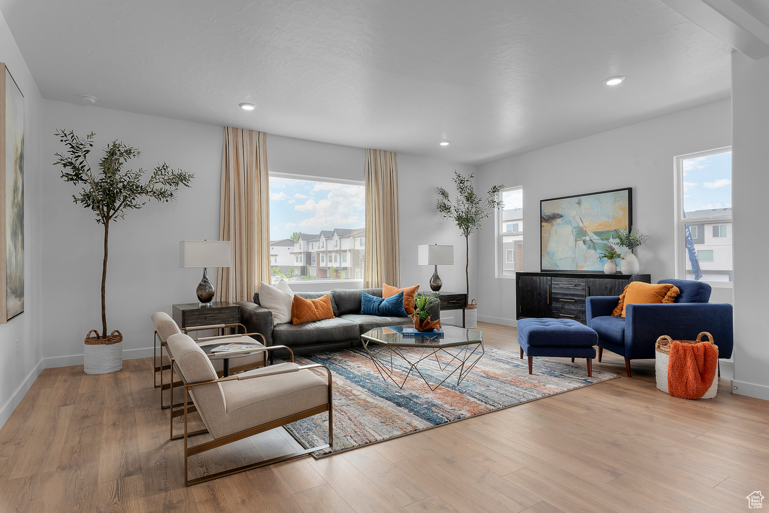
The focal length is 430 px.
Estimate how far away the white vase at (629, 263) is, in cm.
534.4
